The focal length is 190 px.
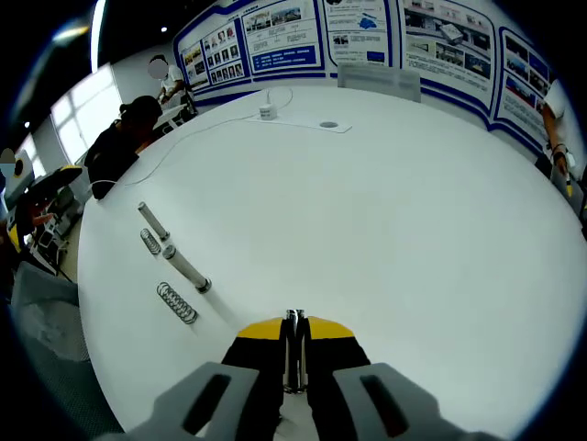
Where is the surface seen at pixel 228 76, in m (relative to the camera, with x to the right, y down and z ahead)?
(-1.132, -2.514, 2.346)

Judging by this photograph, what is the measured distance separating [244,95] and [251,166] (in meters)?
3.154

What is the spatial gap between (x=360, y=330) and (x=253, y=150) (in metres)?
0.322

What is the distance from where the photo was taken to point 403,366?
0.317ft

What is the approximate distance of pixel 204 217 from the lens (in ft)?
0.728

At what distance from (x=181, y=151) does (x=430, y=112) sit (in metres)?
0.829

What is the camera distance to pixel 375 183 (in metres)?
0.228

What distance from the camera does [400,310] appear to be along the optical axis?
12.6 centimetres

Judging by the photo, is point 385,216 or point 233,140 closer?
point 385,216

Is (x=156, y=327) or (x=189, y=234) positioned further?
(x=189, y=234)

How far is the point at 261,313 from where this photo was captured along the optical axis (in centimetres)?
13.9

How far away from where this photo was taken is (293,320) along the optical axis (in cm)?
11.2

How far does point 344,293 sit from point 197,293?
0.130m

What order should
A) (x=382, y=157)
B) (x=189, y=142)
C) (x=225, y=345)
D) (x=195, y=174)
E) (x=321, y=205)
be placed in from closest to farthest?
1. (x=225, y=345)
2. (x=321, y=205)
3. (x=382, y=157)
4. (x=195, y=174)
5. (x=189, y=142)

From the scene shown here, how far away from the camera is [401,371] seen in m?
0.094

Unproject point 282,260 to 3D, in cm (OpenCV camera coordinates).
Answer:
(-1.3, 2.9, 17.1)

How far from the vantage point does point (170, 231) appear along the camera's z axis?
21.3cm

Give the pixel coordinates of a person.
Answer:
[129, 138]
